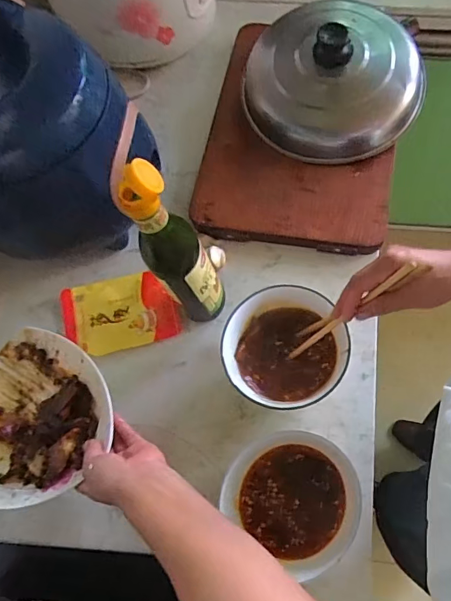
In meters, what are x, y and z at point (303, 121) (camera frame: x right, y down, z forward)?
(0.116, -0.249, 0.599)

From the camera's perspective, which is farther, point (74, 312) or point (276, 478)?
point (74, 312)

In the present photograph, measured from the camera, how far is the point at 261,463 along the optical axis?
49.1 cm

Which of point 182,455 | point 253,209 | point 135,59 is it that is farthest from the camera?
point 135,59

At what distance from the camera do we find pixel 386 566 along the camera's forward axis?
3.466 ft

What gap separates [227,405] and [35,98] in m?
0.40

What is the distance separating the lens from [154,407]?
562 millimetres

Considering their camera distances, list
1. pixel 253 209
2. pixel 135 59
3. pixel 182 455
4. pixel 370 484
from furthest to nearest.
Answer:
pixel 135 59
pixel 253 209
pixel 182 455
pixel 370 484

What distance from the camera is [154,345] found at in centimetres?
58.9

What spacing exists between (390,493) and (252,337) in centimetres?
76.0

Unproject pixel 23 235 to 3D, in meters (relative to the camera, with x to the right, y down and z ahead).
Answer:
(-0.215, -0.070, 0.537)

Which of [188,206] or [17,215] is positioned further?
[188,206]

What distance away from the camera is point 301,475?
0.48m

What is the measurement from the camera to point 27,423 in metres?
0.56

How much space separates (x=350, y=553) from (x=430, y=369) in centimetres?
90.0

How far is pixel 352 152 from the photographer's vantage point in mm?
599

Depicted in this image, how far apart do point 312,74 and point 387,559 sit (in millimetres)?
1171

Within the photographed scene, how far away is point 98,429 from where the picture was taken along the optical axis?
20.00 inches

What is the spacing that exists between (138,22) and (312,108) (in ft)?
0.97

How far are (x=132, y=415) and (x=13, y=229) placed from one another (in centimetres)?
25.1

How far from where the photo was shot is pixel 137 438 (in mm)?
492

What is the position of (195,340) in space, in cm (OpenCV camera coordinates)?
(-3.1, 5.5, 58.3)

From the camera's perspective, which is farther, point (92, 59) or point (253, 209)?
point (253, 209)
